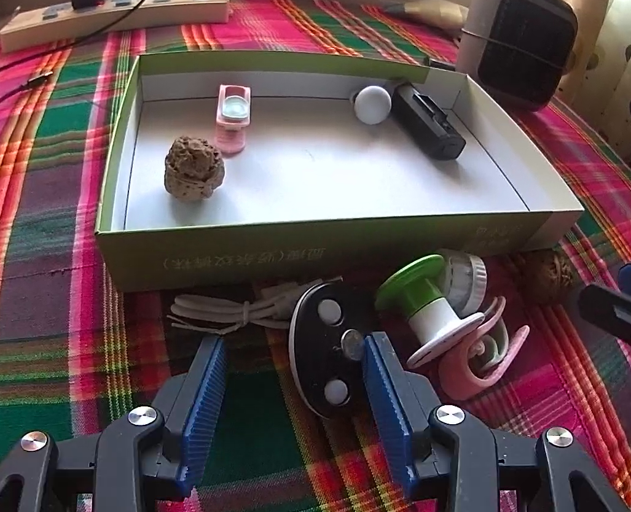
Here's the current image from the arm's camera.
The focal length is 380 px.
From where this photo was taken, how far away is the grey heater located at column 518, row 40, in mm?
around 268 mm

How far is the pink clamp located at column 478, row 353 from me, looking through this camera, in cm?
around 13.2 cm

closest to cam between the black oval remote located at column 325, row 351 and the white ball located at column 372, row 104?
the black oval remote

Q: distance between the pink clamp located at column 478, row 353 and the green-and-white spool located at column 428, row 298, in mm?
around 31 mm

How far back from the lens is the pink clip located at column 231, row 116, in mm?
around 176 mm

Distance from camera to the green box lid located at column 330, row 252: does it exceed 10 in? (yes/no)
no

